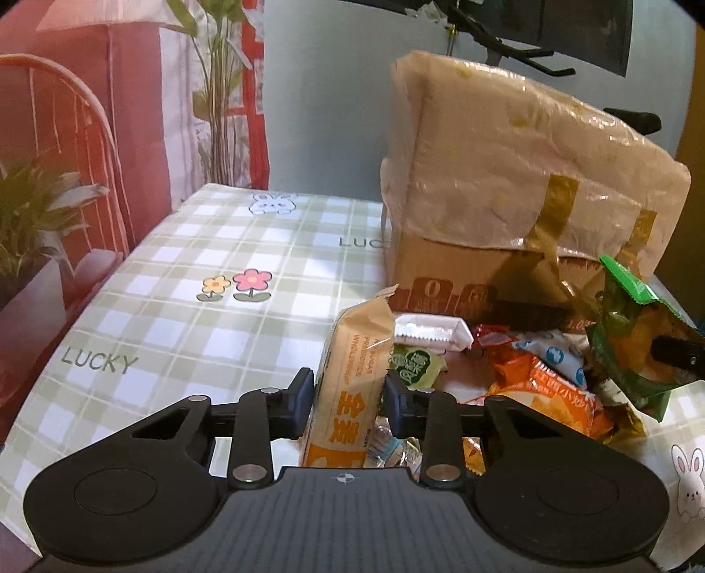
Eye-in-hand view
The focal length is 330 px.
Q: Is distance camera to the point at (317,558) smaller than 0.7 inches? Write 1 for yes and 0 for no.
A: 0
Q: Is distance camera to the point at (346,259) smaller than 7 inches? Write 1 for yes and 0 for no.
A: 0
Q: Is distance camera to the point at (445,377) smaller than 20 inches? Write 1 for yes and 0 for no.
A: 1
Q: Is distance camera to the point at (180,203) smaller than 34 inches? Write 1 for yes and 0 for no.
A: 1
